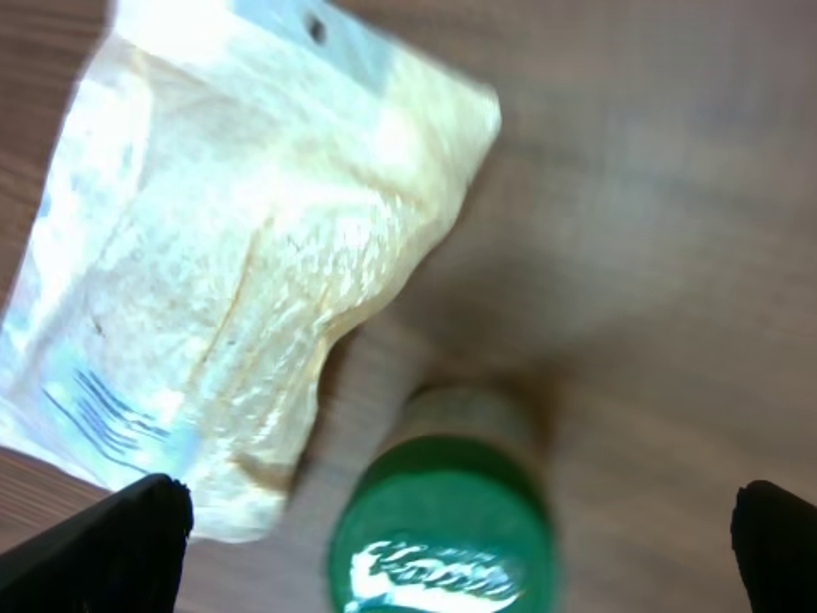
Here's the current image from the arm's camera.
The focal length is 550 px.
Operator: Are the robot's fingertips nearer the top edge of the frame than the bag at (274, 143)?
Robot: no
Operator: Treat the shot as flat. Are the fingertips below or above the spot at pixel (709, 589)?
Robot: above
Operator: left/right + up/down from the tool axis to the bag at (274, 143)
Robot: 7.1cm left, 4.2cm up
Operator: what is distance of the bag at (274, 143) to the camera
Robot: 19.6cm
